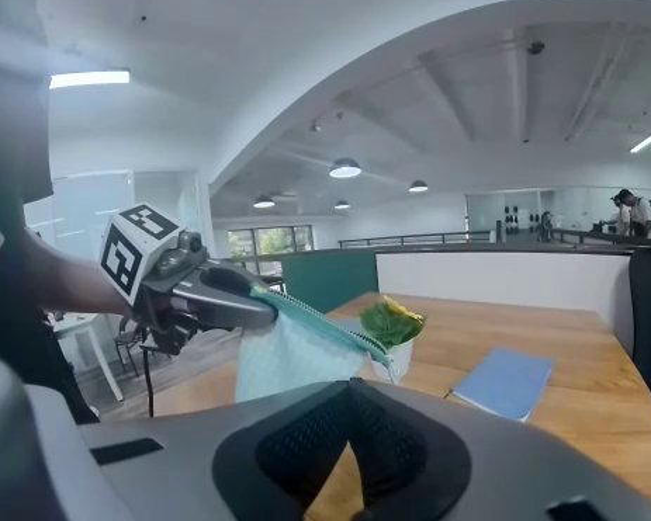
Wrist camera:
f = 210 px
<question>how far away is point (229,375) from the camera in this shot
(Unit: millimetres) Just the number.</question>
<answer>501</answer>
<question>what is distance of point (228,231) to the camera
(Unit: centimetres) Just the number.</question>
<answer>499.0</answer>
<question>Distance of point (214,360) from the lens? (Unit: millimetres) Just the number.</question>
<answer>2035</answer>
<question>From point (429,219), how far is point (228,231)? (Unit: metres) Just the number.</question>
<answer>5.112</answer>
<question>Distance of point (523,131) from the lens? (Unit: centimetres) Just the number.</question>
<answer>318.6</answer>
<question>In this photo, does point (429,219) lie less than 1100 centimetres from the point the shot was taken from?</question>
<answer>yes</answer>
